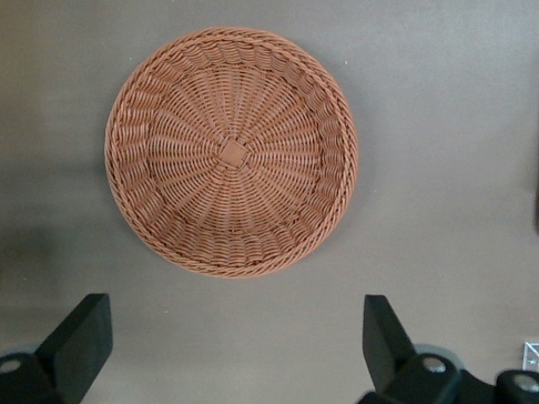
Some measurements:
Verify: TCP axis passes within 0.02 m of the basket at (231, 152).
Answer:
no
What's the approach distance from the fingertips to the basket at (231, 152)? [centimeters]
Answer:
approximately 37.8 cm
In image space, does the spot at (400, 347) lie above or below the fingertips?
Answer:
below
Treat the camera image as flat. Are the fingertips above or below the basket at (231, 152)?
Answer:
below
